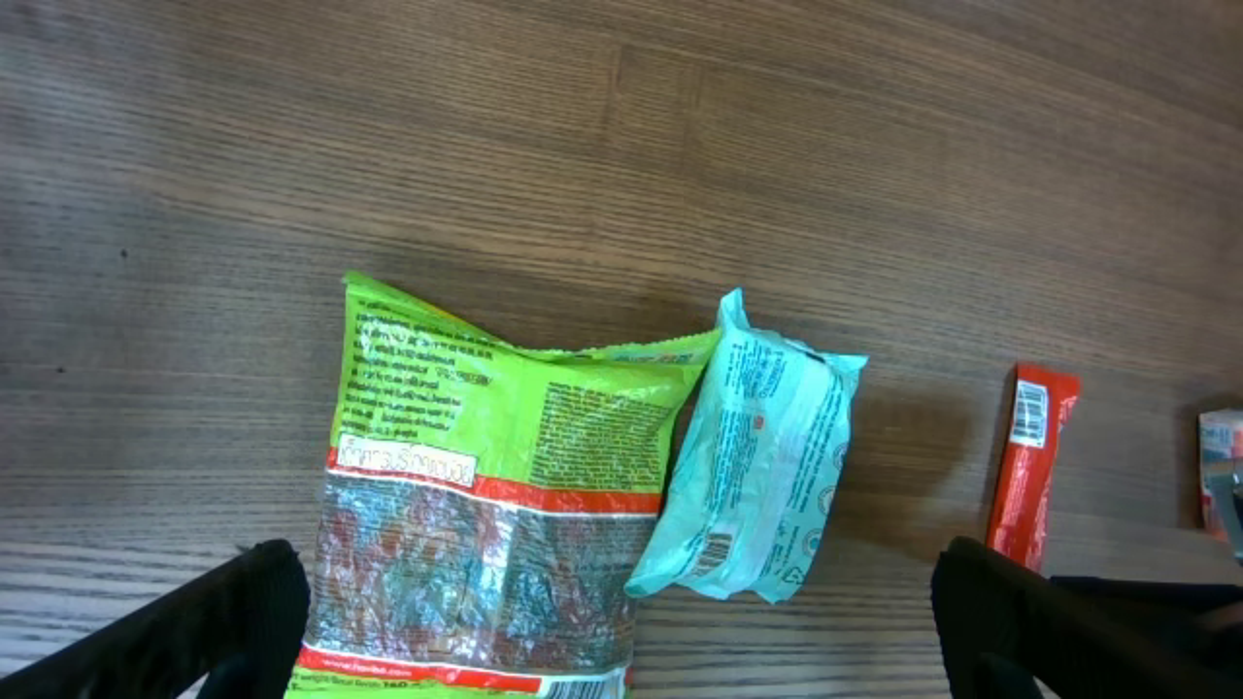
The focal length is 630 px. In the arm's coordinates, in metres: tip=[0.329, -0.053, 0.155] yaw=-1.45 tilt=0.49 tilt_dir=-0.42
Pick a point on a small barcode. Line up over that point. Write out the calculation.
Small barcode: at (1030, 428)
Spot straight below the gripper: (519, 429)
Error right in the image ≈ 0.269 m
Error up in the image ≈ -0.013 m
Image right, in the arm's axes = (cos(yaw), sin(yaw)) = (cos(-1.45), sin(-1.45)) = (0.121, -0.993)
Image up, in the arm's axes = (-sin(yaw), cos(yaw)) = (0.993, 0.121)
Move = error right × image right + error up × image up = 0.269 × (0.121, -0.993) + (-0.013) × (0.993, 0.121) = (0.020, -0.269) m
Target = tip + move = (0.329, -0.053) + (0.020, -0.269) = (0.349, -0.322) m
Length of the move = √(0.020² + (-0.269)²) = 0.270 m
Lined up before the move (within 0.02 m)? 0.270 ≥ 0.02, so no
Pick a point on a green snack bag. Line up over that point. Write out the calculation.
Green snack bag: at (498, 445)
Spot straight below the gripper: (519, 429)
Error right in the image ≈ -0.008 m
Error up in the image ≈ -0.006 m
Image right, in the arm's axes = (cos(yaw), sin(yaw)) = (cos(-1.45), sin(-1.45)) = (0.121, -0.993)
Image up, in the arm's axes = (-sin(yaw), cos(yaw)) = (0.993, 0.121)
Move = error right × image right + error up × image up = -0.008 × (0.121, -0.993) + (-0.006) × (0.993, 0.121) = (-0.007, 0.007) m
Target = tip + move = (0.329, -0.053) + (-0.007, 0.007) = (0.322, -0.046) m
Length of the move = √((-0.007)² + 0.007²) = 0.010 m
Lined up before the move (within 0.02 m)? 0.010 < 0.02, so yes
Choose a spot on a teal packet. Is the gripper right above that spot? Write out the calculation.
Teal packet: at (758, 472)
Spot straight below the gripper: (519, 429)
Error right in the image ≈ 0.093 m
Error up in the image ≈ -0.019 m
Image right, in the arm's axes = (cos(yaw), sin(yaw)) = (cos(-1.45), sin(-1.45)) = (0.121, -0.993)
Image up, in the arm's axes = (-sin(yaw), cos(yaw)) = (0.993, 0.121)
Move = error right × image right + error up × image up = 0.093 × (0.121, -0.993) + (-0.019) × (0.993, 0.121) = (-0.008, -0.095) m
Target = tip + move = (0.329, -0.053) + (-0.008, -0.095) = (0.321, -0.148) m
Length of the move = √((-0.008)² + (-0.095)²) = 0.095 m
Lined up (within 0.02 m)? 0.095 ≥ 0.02, so no
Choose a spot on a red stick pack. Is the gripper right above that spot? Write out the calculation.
Red stick pack: at (1045, 391)
Spot straight below the gripper: (519, 429)
Error right in the image ≈ 0.280 m
Error up in the image ≈ 0.006 m
Image right, in the arm's axes = (cos(yaw), sin(yaw)) = (cos(-1.45), sin(-1.45)) = (0.121, -0.993)
Image up, in the arm's axes = (-sin(yaw), cos(yaw)) = (0.993, 0.121)
Move = error right × image right + error up × image up = 0.280 × (0.121, -0.993) + 0.006 × (0.993, 0.121) = (0.040, -0.277) m
Target = tip + move = (0.329, -0.053) + (0.040, -0.277) = (0.369, -0.330) m
Length of the move = √(0.040² + (-0.277)²) = 0.280 m
Lined up (within 0.02 m)? 0.280 ≥ 0.02, so no
